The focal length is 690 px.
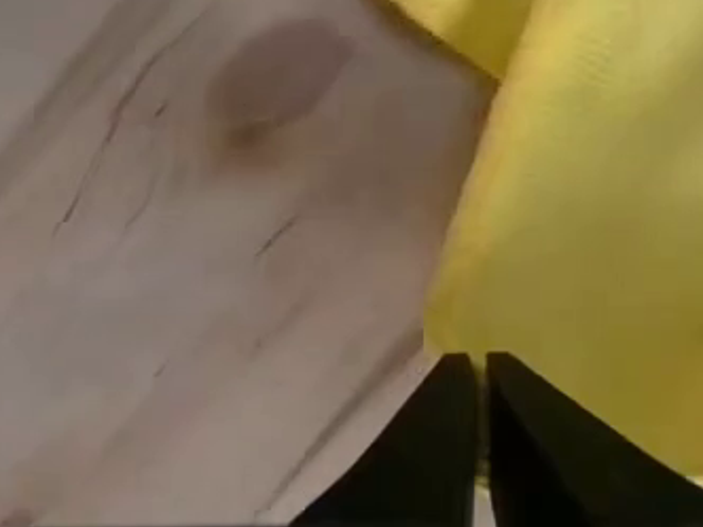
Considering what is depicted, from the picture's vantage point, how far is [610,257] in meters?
0.132

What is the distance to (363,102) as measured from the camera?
0.132 m

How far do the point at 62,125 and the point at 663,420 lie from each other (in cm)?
13.0

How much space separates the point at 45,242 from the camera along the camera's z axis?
130 millimetres

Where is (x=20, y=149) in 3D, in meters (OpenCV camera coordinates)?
(-0.058, -0.020, 0.128)

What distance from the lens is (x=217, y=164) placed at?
131mm

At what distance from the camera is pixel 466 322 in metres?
0.134

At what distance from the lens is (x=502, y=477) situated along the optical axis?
8.7cm

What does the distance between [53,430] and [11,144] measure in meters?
0.053

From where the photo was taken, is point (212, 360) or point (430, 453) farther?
point (212, 360)

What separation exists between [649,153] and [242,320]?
8.5cm

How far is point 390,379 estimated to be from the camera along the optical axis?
0.460ft

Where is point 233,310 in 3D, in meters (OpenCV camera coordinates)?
(-0.022, 0.009, 0.135)

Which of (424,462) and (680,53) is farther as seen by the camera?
(680,53)

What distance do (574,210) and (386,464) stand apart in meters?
0.078

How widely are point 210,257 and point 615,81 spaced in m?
0.083

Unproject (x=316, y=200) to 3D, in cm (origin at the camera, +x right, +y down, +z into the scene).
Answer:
(-0.6, -1.2, 13.4)

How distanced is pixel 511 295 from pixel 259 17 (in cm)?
7.1

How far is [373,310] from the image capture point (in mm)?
138

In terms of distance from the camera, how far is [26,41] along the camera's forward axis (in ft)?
0.412

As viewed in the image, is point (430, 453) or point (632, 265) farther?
point (632, 265)
